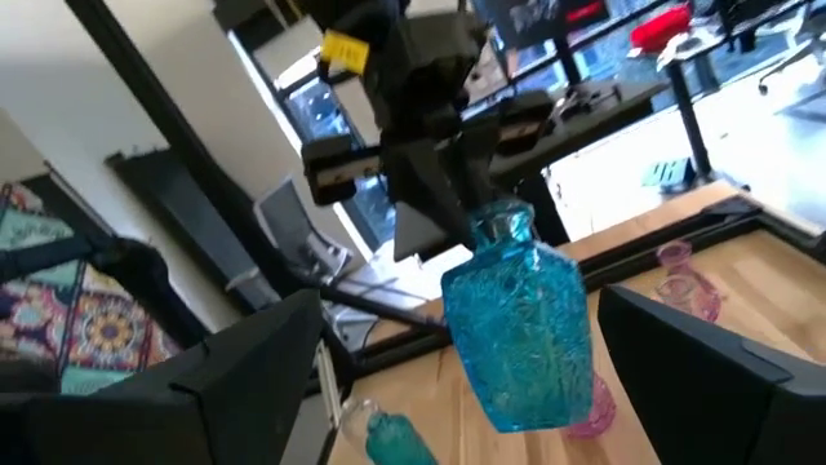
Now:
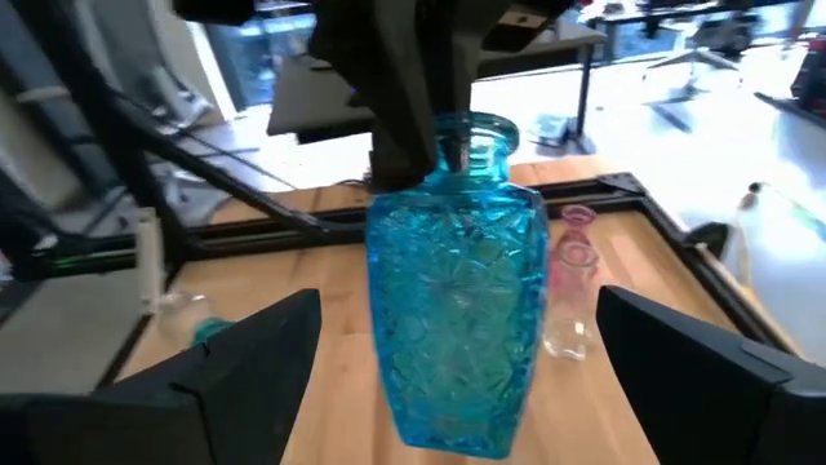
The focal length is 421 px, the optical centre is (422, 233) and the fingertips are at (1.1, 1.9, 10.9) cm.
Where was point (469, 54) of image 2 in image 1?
[481, 170]
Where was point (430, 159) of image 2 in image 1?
[477, 238]
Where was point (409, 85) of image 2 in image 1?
[445, 202]
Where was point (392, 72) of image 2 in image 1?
[434, 198]
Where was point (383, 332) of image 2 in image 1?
[468, 361]
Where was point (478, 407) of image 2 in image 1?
[546, 391]
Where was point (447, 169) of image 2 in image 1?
[488, 243]
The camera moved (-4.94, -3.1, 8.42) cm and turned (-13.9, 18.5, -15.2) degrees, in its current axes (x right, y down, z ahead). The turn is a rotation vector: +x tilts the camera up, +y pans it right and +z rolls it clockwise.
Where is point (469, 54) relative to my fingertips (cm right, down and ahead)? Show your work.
In image 1: (481, 170)
Lens distortion: small
With the camera's turn undone = (481, 170) rotated by (13.9, -18.5, 15.2) degrees = (374, 60)
Shift in x = 374 - 469 = -95 px
Pixels from centre = 374 - 422 = -48 px
Depth = (focal length * move right - pixels from centre * move ahead) / shift = (421 * (-4.94) - (-48) * 8.42) / (-95) = (-2079.74 - (-404.16)) / (-95) = -1675.58 / (-95) = 17.6 cm
Right of the camera = (x - centre x) * depth / focal length = (469 - 422) * 17.6 / 421 = 2.0 cm
Down from the camera = (y - centre y) * depth / focal length = (54 - 233) * 17.6 / 421 = -7.5 cm
From the fingertips = (right, down, depth) - fingertips = (2.0, -7.5, 17.6) - (1.1, 1.9, 10.9) = (0.9, -9.4, 6.7) cm
Is that point where the fingertips would close? no
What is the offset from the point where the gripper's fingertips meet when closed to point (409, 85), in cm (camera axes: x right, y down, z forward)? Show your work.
In image 1: (445, 202)
Lens distortion: small
With the camera's turn undone = (445, 202) rotated by (13.9, -18.5, 15.2) degrees = (328, 82)
Shift in x = 328 - 409 = -81 px
Pixels from centre = 328 - 422 = -94 px
Depth = (focal length * move right - pixels from centre * move ahead) / shift = (421 * (-4.94) - (-94) * 8.42) / (-81) = (-2079.74 - (-791.48)) / (-81) = -1288.26 / (-81) = 15.9 cm
Right of the camera = (x - centre x) * depth / focal length = (409 - 422) * 15.9 / 421 = -0.5 cm
Down from the camera = (y - centre y) * depth / focal length = (85 - 233) * 15.9 / 421 = -5.6 cm
From the fingertips = (right, down, depth) - fingertips = (-0.5, -5.6, 15.9) - (1.1, 1.9, 10.9) = (-1.6, -7.5, 5.0) cm
Is that point where the fingertips would close? no
